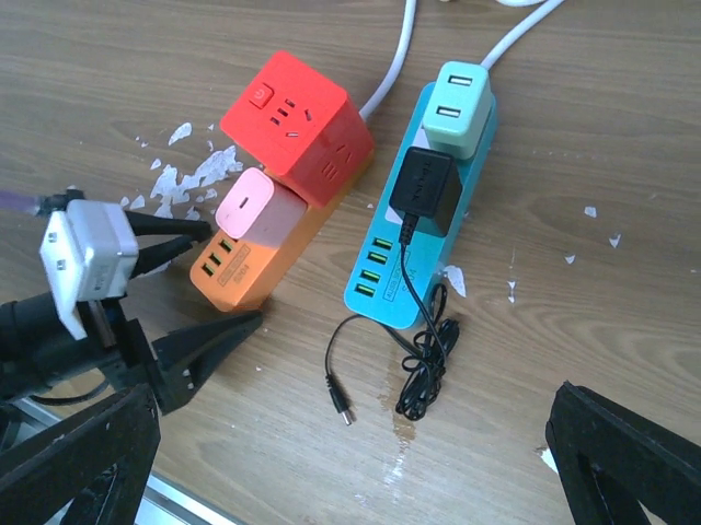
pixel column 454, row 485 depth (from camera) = 26.3 cm
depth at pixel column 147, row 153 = 38.9 cm
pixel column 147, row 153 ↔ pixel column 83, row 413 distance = 36.5 cm
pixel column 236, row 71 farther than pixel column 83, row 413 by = 29.4 cm
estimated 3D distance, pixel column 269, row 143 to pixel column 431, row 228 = 10.0 cm
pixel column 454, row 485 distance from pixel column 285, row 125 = 23.7 cm
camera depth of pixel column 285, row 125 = 23.5 cm
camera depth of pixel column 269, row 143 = 23.5 cm
